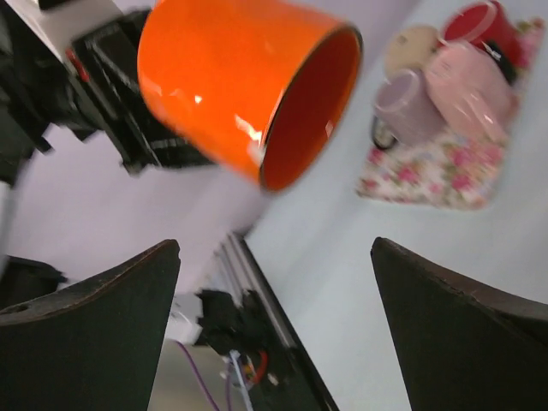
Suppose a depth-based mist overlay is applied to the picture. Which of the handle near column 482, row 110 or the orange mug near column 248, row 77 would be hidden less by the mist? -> The orange mug
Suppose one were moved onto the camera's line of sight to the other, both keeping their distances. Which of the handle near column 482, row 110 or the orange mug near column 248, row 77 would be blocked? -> The handle
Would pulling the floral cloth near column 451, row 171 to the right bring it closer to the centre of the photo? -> No
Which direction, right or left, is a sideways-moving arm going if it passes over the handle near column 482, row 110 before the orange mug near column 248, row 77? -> Left
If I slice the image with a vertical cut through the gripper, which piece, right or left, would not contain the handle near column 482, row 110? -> Left
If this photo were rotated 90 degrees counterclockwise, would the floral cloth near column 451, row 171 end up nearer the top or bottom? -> Top
